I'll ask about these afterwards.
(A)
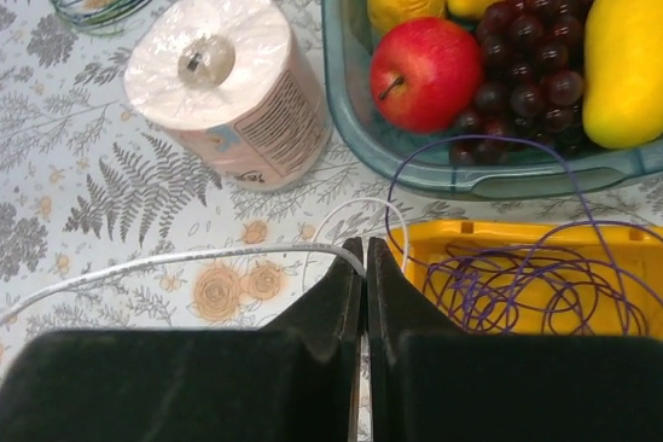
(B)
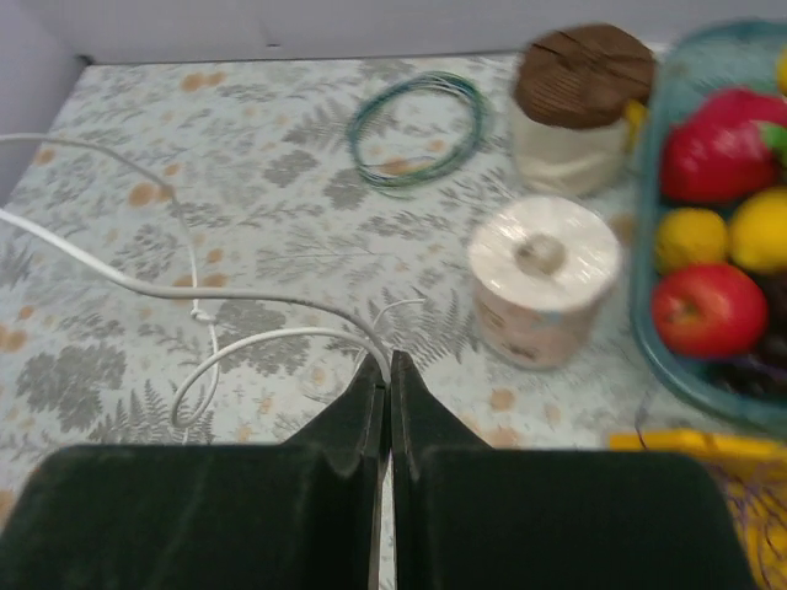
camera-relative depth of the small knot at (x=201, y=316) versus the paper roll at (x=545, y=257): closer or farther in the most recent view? Farther
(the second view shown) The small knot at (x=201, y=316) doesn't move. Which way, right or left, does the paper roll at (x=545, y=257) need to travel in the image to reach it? Left
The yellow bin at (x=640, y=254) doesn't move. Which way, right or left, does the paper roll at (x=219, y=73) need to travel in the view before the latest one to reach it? Right
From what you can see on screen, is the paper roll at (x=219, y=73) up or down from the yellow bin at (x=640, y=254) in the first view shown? Up
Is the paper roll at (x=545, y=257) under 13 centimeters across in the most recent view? Yes
